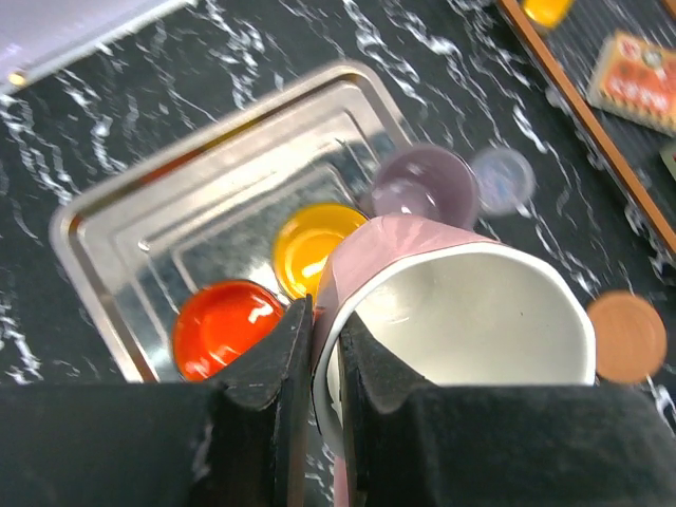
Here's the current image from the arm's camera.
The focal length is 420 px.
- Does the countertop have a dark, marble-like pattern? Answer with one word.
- Yes
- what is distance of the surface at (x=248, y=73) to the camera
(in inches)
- 16.4 inches
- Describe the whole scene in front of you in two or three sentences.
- A dark surface with white marble-like veins holds a shiny metal tray, with small orange-red and yellow dishes in it and a purple cup by its edge. My gripper is in the foreground at a cup that is pink outside and white inside. Around the tray are a small clear item, a round brown object and, near the upper right corner, a wooden-edged area with a few colorful items.
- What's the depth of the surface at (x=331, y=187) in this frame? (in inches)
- 16.1 inches
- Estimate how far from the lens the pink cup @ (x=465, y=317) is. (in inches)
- 6.6 inches
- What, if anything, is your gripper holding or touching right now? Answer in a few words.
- A pink cup with a white inside
